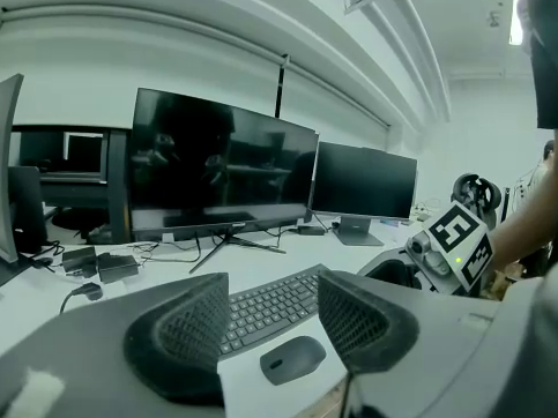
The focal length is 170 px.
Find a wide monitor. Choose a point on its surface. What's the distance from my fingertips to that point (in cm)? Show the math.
Where the fingertips would meet: pixel (287, 267), depth ~ 11.0 cm
Wide monitor: pixel (221, 166), depth ~ 48.3 cm
Forward = object depth - fingertip depth = 48.3 - 11.0 = 37.3 cm
Right of the fingertips ~ -16.3 cm
Down from the fingertips ~ -11.1 cm
Straight-line distance = sqrt(forward**2 + right**2 + down**2) = sqrt(37.3**2 + (-16.3)**2 + (-11.1)**2) = 42.2 cm
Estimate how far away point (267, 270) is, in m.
0.490
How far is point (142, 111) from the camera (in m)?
0.335
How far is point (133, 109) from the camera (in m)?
0.633
